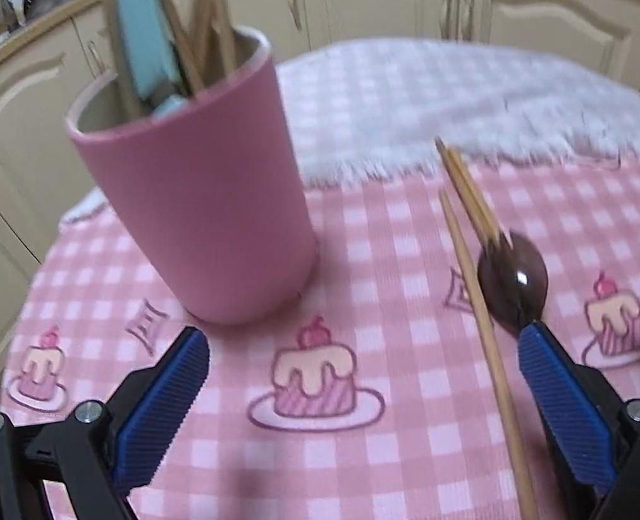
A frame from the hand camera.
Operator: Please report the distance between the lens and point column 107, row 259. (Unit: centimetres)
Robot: 22.0
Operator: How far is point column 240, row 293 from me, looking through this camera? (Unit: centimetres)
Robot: 16.2
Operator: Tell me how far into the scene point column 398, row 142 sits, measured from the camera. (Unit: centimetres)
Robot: 24.2
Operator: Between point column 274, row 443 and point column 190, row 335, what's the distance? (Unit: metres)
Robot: 0.065
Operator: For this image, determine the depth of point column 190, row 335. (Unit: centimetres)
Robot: 11.2
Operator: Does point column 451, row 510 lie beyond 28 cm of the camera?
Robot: No
